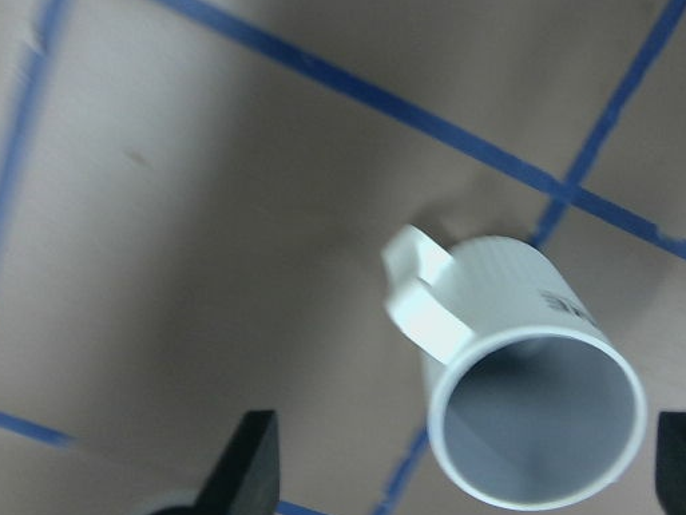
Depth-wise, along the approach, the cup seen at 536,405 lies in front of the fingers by 14.2 cm.
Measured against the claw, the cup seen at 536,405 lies right.
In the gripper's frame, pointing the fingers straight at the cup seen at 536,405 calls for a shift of 4.8 cm right and 5.8 cm down.
